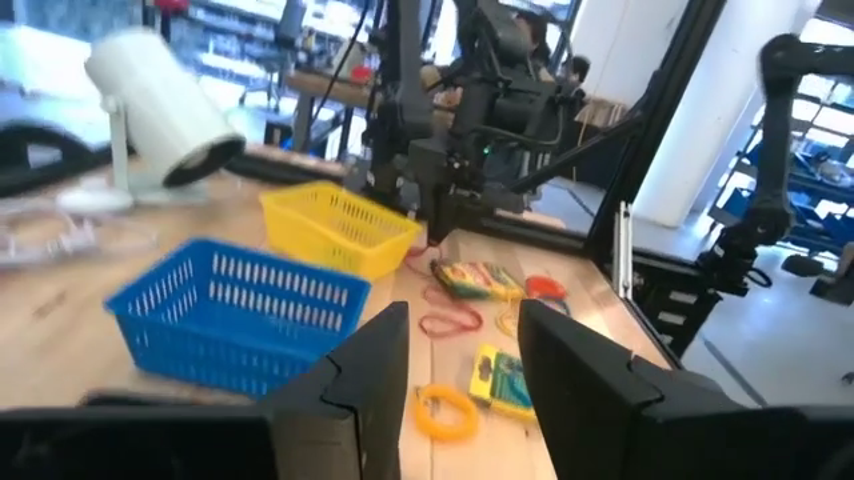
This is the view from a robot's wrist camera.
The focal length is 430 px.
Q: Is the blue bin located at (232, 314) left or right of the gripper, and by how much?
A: left: 17.8 cm
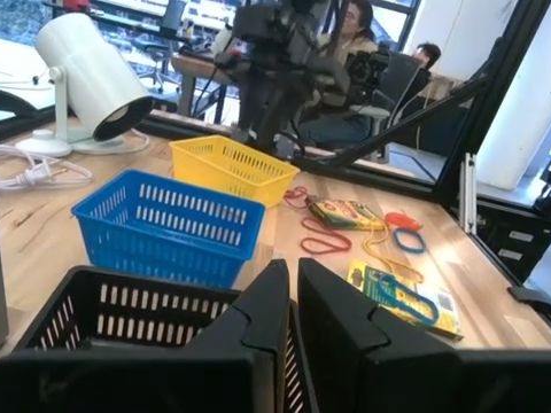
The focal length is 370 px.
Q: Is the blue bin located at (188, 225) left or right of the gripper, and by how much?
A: left: 9.0 cm
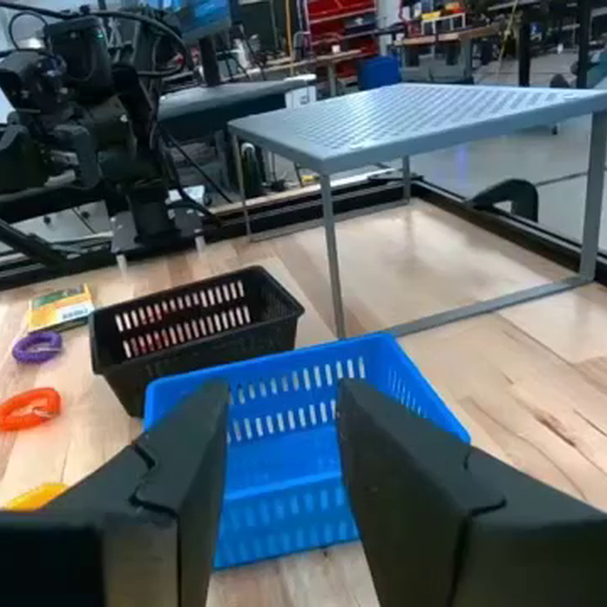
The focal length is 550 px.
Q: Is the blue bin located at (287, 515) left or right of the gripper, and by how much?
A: right: 1.6 cm
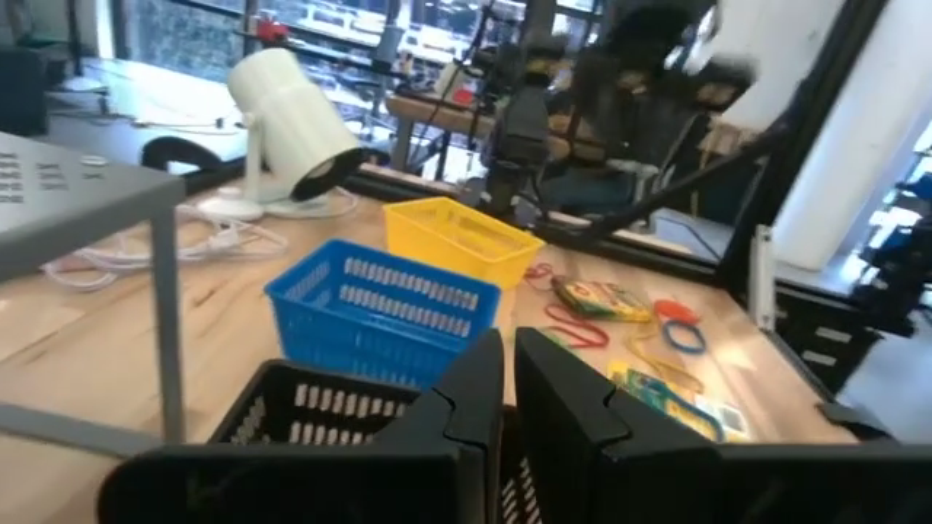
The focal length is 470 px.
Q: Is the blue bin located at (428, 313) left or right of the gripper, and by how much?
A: left: 4.6 cm
